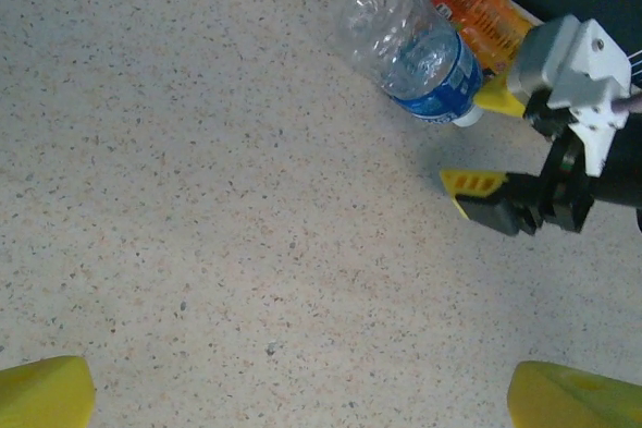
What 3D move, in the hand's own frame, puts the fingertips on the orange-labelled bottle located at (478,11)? It's 0.148 m to the right, 0.073 m up and 0.334 m forward.
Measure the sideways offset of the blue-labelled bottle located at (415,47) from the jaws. 0.081 m to the right, more or less.
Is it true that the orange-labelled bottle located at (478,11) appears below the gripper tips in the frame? No.
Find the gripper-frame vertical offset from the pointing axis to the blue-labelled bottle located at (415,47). You need 0.050 m up.
